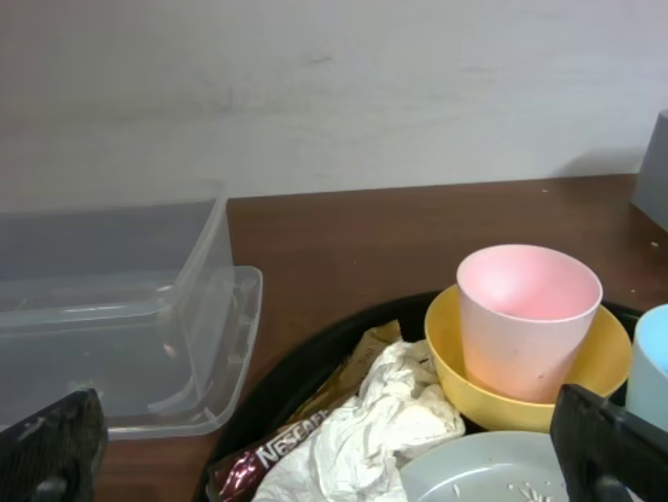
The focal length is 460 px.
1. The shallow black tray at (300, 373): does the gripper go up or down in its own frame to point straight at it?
down
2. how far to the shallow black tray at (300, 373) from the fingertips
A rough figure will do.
9 in
